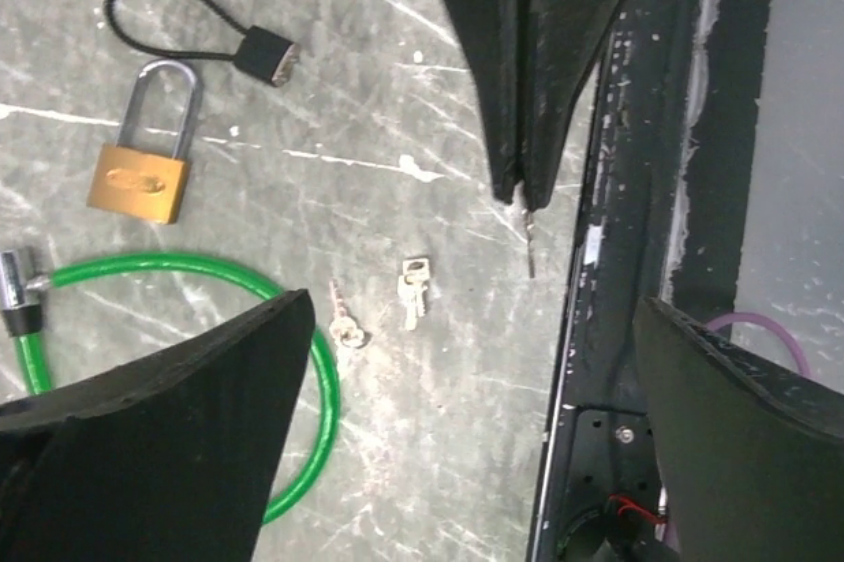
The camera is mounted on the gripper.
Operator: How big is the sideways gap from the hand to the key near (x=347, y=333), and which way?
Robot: Left by 102 millimeters
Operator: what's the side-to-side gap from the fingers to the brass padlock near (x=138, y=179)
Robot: Left by 242 millimeters
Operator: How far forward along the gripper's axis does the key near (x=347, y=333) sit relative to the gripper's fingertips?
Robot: 131 millimeters
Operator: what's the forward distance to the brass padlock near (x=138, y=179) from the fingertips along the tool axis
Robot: 202 millimeters
